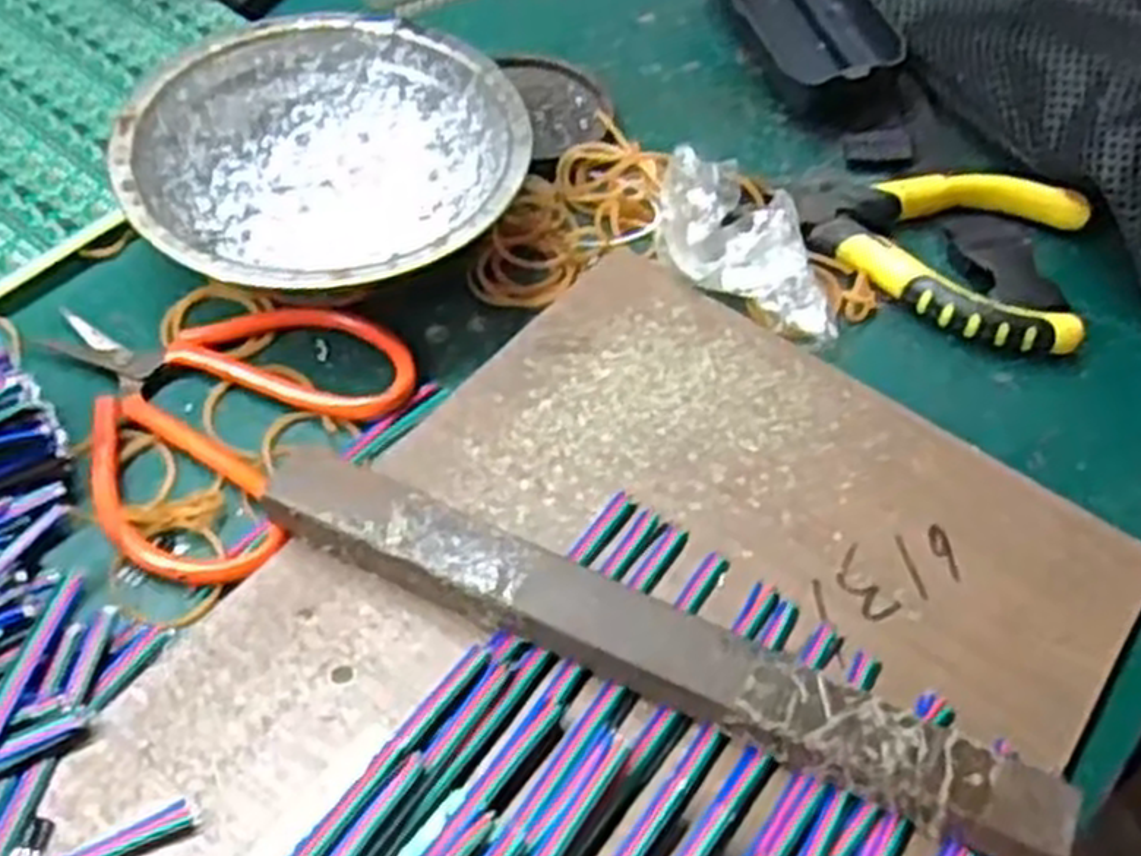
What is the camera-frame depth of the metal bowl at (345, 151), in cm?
37.3
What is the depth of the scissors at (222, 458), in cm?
33.5
